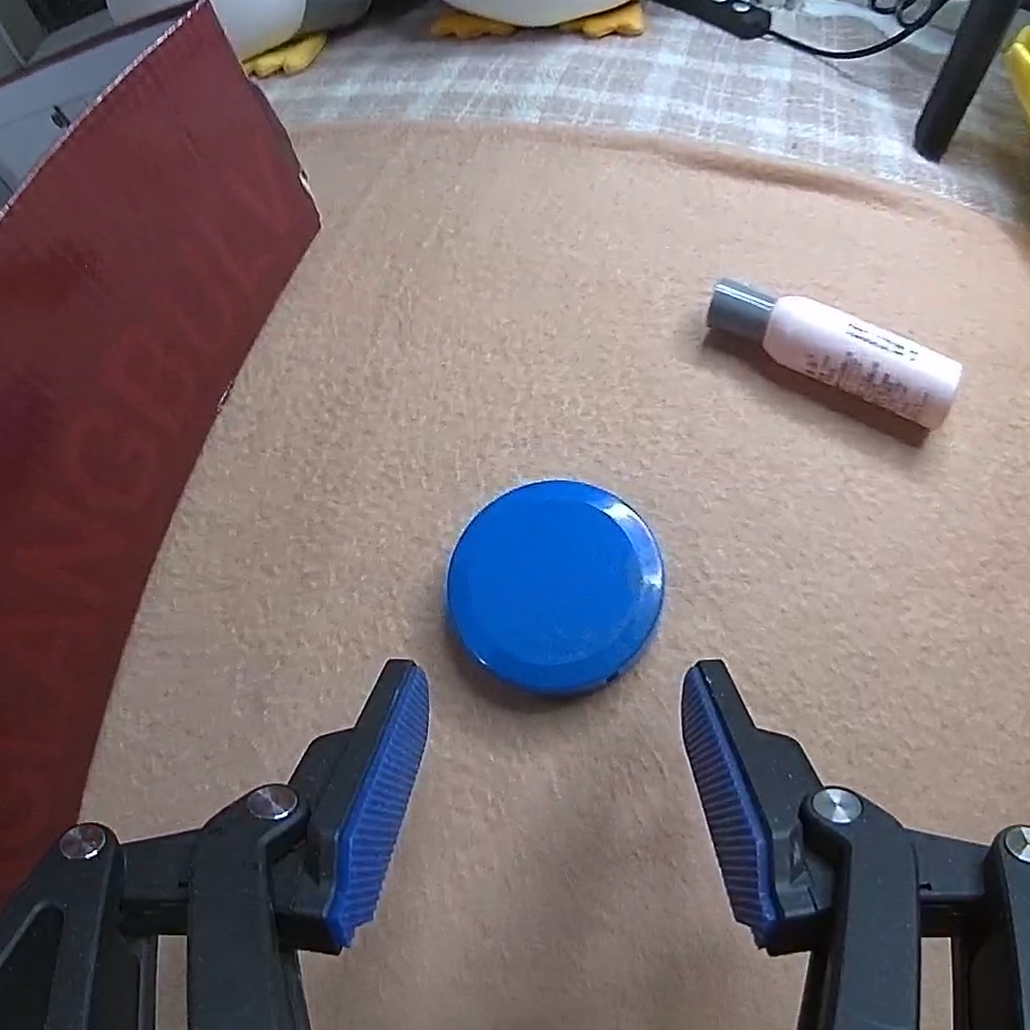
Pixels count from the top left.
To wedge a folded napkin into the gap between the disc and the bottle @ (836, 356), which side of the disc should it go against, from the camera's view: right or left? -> right
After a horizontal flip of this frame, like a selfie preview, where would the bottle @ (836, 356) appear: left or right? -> left
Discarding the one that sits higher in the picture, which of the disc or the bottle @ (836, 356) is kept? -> the disc
